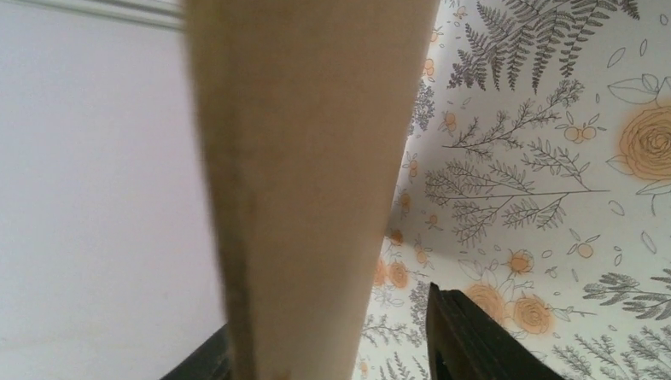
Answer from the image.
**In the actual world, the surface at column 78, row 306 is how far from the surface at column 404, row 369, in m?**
I'd say 0.426 meters.

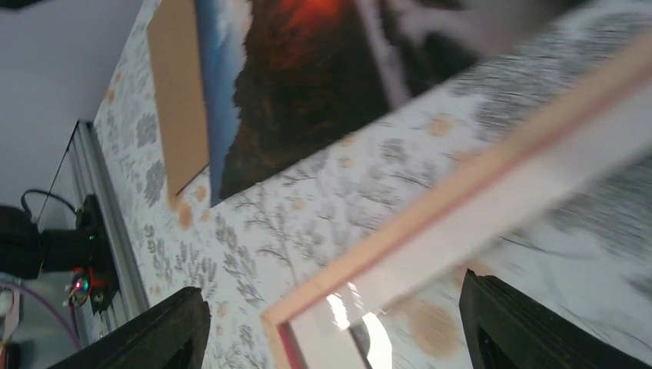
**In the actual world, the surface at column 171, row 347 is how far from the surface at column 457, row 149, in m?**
I'd say 0.176 meters.

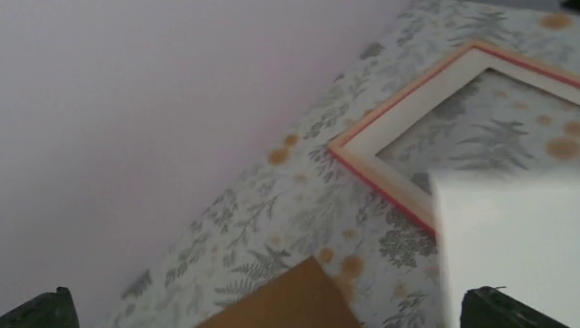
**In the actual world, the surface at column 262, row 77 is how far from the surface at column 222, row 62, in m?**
I'd say 0.090 meters.

